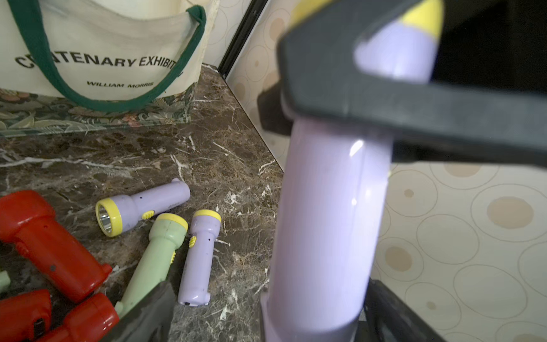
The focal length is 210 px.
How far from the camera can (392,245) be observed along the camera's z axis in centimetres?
53.7

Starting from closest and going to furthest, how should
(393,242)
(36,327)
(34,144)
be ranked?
(36,327) → (34,144) → (393,242)

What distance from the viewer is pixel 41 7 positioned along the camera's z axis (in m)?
0.165

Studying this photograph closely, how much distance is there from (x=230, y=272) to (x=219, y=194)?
0.141 meters

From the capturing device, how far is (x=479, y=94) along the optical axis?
0.044m

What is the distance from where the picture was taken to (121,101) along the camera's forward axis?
0.280m

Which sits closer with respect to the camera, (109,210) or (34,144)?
(109,210)

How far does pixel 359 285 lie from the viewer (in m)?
0.070

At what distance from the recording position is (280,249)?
0.234 ft

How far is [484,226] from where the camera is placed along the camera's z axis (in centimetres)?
43.4

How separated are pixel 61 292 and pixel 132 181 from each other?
159 millimetres

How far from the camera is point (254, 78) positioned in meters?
0.724

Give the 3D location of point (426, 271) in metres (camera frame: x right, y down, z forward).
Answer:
(0.353, 0.218, 0.502)

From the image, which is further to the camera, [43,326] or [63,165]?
[63,165]

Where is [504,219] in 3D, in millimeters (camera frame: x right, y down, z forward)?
(437, 86, 416)

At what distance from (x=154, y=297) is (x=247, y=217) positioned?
0.358 m

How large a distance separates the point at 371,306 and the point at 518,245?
530 millimetres

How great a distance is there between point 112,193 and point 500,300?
0.727 metres

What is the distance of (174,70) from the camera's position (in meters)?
0.301

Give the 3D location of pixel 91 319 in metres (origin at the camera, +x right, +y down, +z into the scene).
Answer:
(-0.170, 0.130, 0.193)

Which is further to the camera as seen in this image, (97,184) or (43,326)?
(97,184)

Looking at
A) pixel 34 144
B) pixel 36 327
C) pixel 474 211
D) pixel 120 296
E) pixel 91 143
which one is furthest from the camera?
pixel 474 211

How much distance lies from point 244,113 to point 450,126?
0.647m
